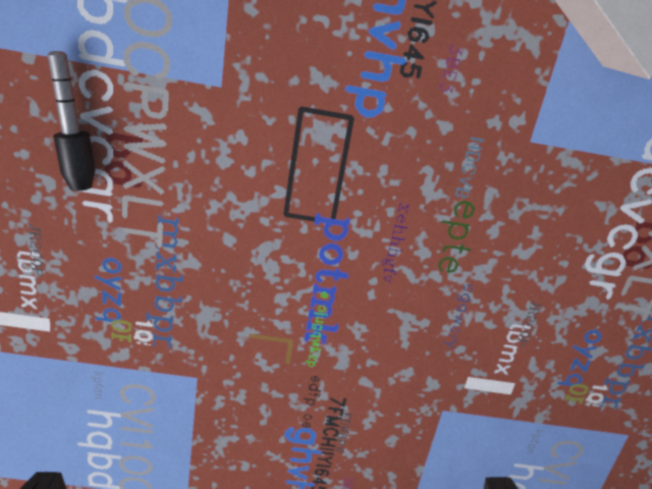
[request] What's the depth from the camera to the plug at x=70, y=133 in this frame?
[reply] Its depth is about 21.0 centimeters.
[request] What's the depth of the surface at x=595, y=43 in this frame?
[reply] Its depth is about 19.3 centimeters.
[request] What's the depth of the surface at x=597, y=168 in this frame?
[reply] Its depth is about 22.2 centimeters.
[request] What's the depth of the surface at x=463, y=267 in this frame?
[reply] Its depth is about 24.2 centimeters.
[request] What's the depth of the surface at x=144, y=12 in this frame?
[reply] Its depth is about 20.1 centimeters.
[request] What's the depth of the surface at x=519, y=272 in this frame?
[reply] Its depth is about 24.3 centimeters.
